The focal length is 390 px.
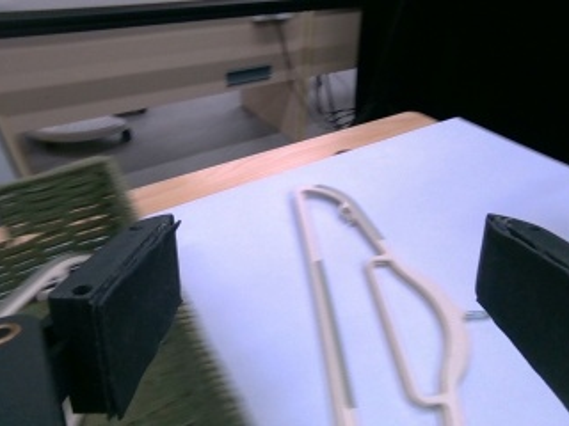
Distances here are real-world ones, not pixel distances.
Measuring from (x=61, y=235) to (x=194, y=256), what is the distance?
0.12 metres

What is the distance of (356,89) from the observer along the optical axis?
1571 millimetres

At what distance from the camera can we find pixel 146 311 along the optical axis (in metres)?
0.08

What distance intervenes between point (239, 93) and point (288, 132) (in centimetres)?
63.4

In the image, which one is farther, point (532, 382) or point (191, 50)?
point (191, 50)

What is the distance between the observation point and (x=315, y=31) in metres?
1.63

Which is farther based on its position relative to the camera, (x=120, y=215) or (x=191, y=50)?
(x=191, y=50)

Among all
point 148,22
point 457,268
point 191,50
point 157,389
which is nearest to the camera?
point 157,389

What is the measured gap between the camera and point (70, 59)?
123.1 centimetres

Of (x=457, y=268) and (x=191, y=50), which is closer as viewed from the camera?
(x=457, y=268)

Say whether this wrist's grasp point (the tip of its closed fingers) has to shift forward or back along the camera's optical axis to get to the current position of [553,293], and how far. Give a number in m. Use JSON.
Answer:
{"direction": "back", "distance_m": 0.040}

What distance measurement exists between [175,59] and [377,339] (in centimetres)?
134.9

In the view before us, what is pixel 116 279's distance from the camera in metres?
0.07

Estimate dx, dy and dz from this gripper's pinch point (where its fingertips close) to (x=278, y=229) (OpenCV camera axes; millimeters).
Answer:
(-18, 12, 329)

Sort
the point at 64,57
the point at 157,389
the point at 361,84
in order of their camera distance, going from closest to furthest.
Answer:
the point at 157,389
the point at 64,57
the point at 361,84

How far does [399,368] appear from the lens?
0.31 m

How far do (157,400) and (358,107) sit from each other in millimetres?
1497

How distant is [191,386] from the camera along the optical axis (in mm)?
278

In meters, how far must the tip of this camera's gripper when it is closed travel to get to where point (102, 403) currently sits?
0.07

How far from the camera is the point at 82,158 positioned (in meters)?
1.73

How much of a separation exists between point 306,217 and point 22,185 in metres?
0.28

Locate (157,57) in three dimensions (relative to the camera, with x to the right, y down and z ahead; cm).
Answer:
(-45.0, -55.2, 136.6)

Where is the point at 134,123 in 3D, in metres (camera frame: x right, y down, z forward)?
(-0.789, -0.472, 2.029)

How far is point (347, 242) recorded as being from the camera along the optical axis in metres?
0.43

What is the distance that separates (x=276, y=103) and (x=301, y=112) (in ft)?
0.63

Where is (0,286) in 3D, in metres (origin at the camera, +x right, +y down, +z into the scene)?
(-0.242, 0.063, 0.329)

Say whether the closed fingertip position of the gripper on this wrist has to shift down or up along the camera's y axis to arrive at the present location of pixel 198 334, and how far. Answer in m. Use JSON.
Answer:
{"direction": "down", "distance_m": 0.053}
